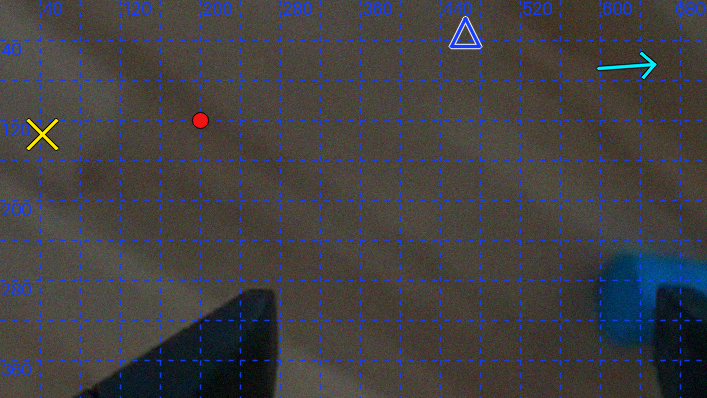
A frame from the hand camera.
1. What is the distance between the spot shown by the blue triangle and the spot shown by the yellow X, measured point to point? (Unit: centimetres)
13.7 centimetres
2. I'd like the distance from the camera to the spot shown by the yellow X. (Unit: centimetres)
24.7 centimetres
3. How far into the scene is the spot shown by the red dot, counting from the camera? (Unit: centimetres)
25.2 centimetres
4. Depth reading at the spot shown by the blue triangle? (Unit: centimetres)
25.8 centimetres
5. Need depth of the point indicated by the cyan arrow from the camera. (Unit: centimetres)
26.9 centimetres
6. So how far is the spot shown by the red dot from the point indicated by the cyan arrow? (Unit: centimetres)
15.6 centimetres
